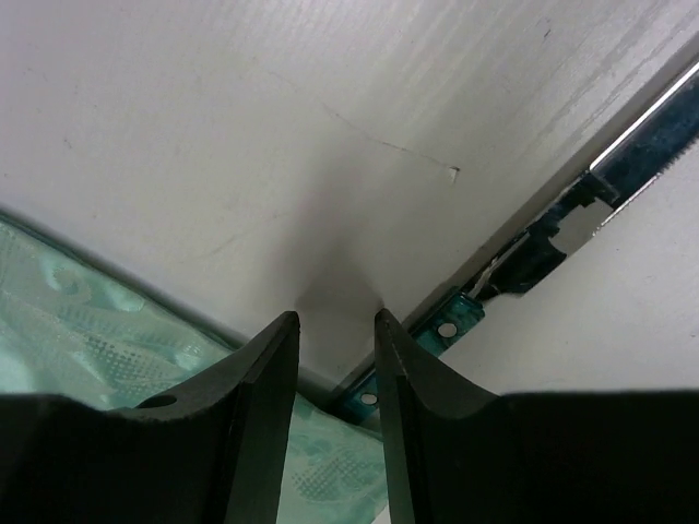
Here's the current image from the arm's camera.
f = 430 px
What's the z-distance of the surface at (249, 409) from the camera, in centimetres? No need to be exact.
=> 8
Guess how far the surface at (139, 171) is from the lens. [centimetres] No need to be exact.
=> 13
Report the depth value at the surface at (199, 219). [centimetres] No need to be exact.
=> 14
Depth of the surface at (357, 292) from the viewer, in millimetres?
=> 145
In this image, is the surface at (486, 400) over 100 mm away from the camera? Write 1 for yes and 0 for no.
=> 0
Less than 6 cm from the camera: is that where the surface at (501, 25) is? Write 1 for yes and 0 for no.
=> 0
